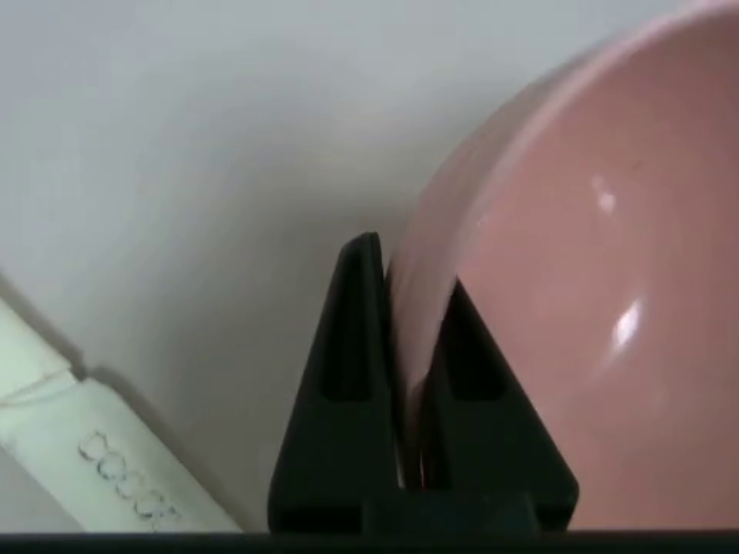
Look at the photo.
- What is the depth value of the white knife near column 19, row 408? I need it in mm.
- Depth: 125 mm.
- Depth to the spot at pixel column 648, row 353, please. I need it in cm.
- I'd estimate 16 cm.
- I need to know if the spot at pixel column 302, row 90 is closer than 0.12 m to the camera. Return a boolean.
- False
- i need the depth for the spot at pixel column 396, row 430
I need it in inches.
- Roughly 3 in.
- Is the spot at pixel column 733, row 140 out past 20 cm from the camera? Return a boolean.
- False
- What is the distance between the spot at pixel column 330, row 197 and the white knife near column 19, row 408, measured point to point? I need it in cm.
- About 11 cm, straight-line.
